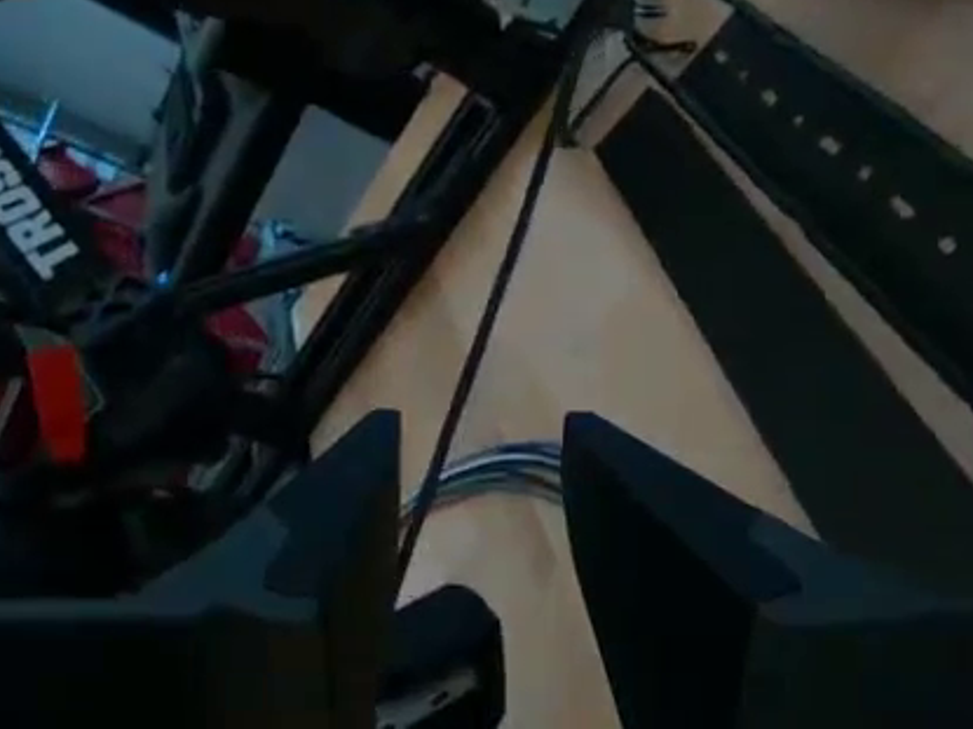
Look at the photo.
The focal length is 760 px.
[request] Where does the strip @ (899, 514) sit, left or right, with respect to the gripper?
[reply] Right for the strip @ (899, 514).
[request] Along the approach direction, how far is the strip @ (899, 514) past the fingertips in cm?
[reply] Around 12.4 centimeters to go.
[request] How far above or below the gripper's pointing line is the strip @ (899, 514) in the wrist camera image in cm?
[reply] The strip @ (899, 514) is 10.2 centimeters down.
